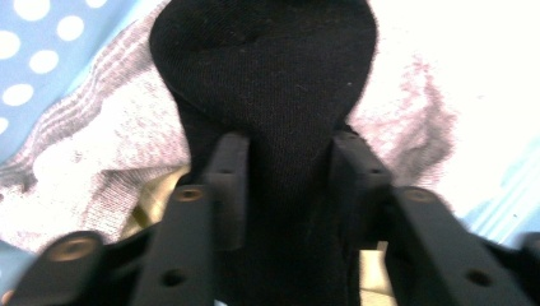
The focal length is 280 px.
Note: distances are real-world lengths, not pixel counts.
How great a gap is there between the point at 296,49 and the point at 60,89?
9.7 centimetres

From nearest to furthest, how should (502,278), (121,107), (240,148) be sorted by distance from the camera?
(502,278), (240,148), (121,107)

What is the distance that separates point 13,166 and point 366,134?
139 millimetres

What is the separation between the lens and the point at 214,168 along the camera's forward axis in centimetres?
7.4

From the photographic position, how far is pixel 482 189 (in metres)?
0.10

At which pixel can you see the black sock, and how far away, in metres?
(268, 96), 0.086 metres

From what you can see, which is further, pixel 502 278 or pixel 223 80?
pixel 223 80

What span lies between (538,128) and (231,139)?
0.14m

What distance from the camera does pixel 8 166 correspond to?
0.11 metres

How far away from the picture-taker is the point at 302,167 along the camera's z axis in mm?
88

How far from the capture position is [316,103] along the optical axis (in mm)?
87

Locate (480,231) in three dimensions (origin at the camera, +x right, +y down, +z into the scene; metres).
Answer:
(0.097, 0.036, 0.127)

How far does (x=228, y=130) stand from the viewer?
9.1cm

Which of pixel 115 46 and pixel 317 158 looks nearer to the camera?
pixel 317 158

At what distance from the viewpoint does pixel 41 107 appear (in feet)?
0.36

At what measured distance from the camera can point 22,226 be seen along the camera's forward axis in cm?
9.7

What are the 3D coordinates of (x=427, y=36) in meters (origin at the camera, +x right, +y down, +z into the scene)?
(0.057, -0.042, 0.100)

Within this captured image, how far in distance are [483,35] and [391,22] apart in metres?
0.05
